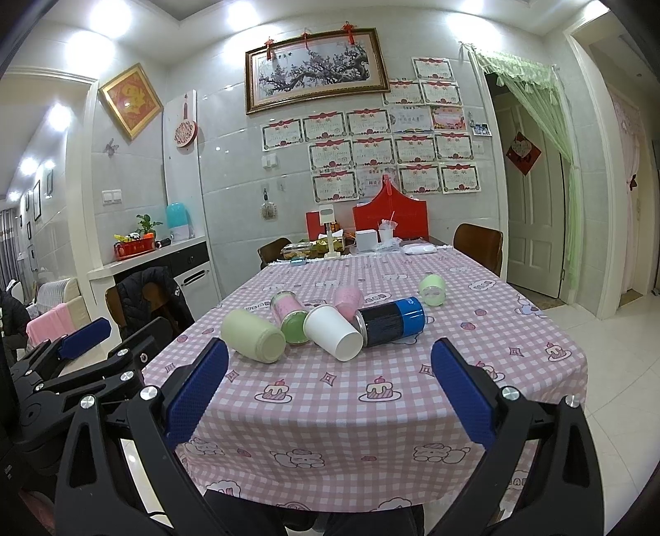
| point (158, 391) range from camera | 0.07 metres |
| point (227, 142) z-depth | 1.54 metres |
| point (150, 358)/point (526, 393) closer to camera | point (150, 358) |
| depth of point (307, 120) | 1.45 metres |
